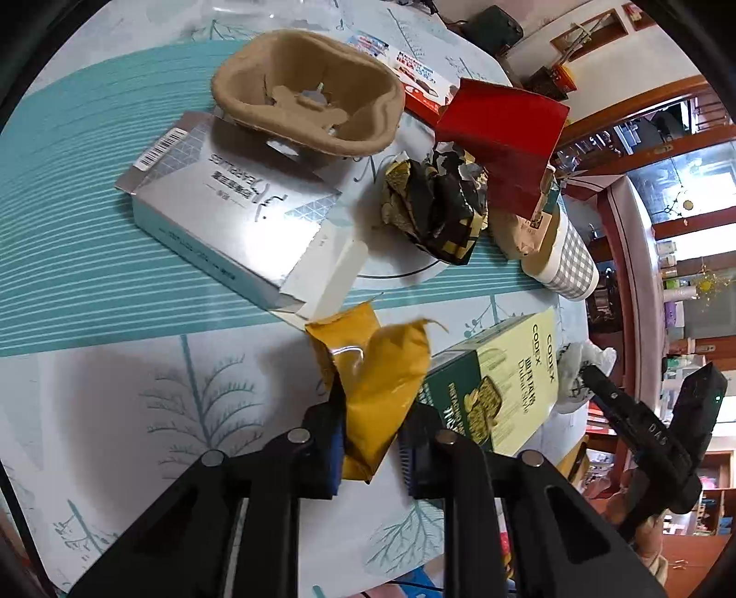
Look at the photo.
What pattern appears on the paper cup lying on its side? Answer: Grey and white checks
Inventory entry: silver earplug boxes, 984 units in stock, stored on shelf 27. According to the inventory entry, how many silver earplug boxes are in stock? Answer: There are 984 units in stock.
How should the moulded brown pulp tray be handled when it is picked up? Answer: Grip the rim gently without crushing
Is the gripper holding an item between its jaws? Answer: Yes, the gripper is holding an item between its jaws.
What distance is the crumpled yellow wrapper at <375, 382> from the camera at? Answer in inches. Just the number. Answer: 3.7
The silver earplug box at <229, 207> — depth? Answer in inches. Just the number. Answer: 4.0
Need depth of the red carton at <510, 137> from the camera. Answer in inches. Just the number. Answer: 4.7
Which of these two is further from the camera: the spot at <235, 429>, the brown pulp cup tray at <308, 92>? Answer: brown pulp cup tray at <308, 92>
